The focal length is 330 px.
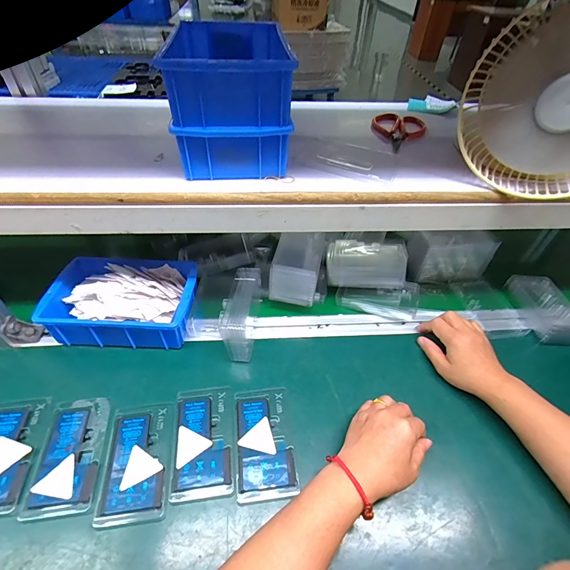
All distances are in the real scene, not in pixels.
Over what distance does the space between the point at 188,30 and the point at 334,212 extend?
0.997 feet

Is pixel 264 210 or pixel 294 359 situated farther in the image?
pixel 294 359

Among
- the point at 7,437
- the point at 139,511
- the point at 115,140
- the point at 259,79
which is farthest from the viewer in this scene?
the point at 115,140

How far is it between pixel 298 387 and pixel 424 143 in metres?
0.409

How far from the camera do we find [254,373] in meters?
0.480

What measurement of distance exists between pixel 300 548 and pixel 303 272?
0.326 m

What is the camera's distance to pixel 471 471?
40.7 cm

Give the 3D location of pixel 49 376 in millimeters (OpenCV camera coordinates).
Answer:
(-325, 126, 462)

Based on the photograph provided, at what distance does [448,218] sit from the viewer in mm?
429

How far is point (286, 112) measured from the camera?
0.351 m

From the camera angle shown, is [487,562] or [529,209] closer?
[487,562]

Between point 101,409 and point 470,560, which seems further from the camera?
point 101,409

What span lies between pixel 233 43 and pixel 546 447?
0.636 meters

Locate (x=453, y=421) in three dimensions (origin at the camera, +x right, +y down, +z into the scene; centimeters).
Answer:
(22.3, 18.1, 44.3)

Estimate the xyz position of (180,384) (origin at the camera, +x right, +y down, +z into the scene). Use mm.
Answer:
(-143, 136, 457)

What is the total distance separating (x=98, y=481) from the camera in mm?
376

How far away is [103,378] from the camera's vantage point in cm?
46.3

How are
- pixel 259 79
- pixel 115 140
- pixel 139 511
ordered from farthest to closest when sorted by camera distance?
pixel 115 140
pixel 139 511
pixel 259 79

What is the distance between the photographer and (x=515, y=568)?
0.342 m

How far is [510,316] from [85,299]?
2.217 feet

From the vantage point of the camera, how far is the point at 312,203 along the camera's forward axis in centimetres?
39.7

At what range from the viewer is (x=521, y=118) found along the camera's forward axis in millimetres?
367

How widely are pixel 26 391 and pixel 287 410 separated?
1.132ft
